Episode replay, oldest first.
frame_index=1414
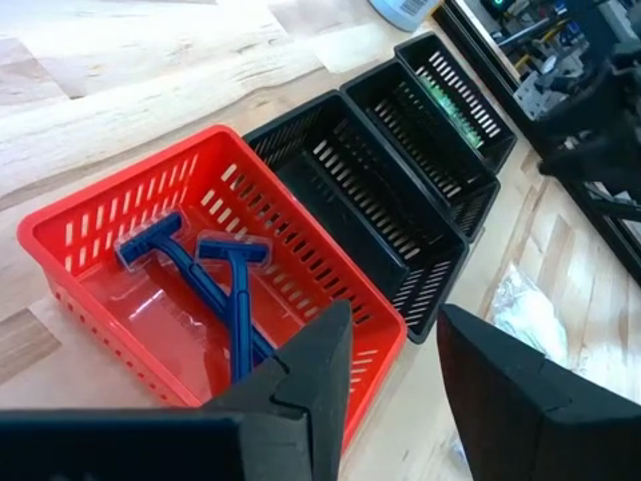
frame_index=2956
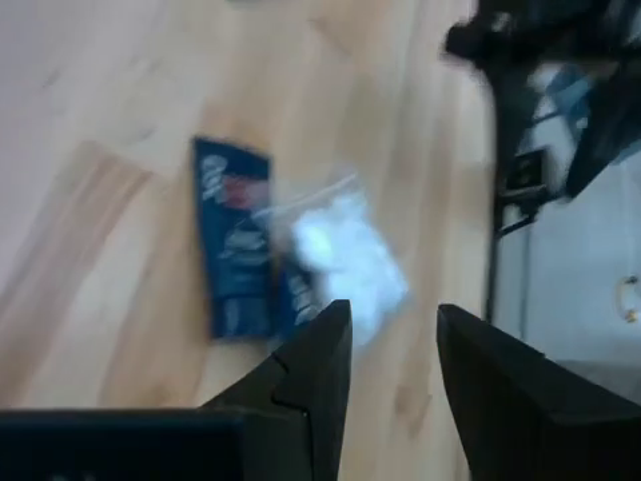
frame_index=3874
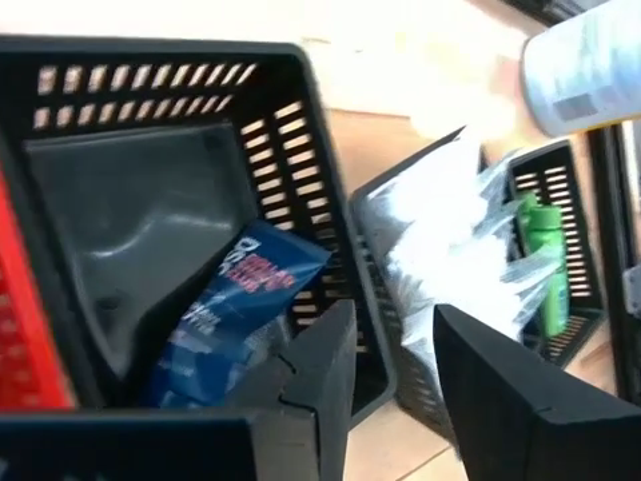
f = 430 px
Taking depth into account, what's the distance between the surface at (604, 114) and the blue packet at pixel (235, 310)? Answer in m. 0.392 meters
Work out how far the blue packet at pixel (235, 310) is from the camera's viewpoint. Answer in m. 0.180 meters
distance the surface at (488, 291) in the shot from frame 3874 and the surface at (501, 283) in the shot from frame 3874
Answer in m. 0.010 meters
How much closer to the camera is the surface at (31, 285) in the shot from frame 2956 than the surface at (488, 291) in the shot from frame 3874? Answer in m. 0.049 meters
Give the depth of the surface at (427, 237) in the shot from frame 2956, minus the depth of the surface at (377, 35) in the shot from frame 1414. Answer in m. -0.183 meters
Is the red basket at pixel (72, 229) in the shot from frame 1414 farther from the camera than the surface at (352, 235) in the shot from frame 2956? No
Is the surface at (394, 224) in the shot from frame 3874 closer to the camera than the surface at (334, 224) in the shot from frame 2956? Yes
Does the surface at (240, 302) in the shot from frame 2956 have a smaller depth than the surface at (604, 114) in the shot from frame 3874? Yes
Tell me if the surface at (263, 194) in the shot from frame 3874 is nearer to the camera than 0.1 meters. No
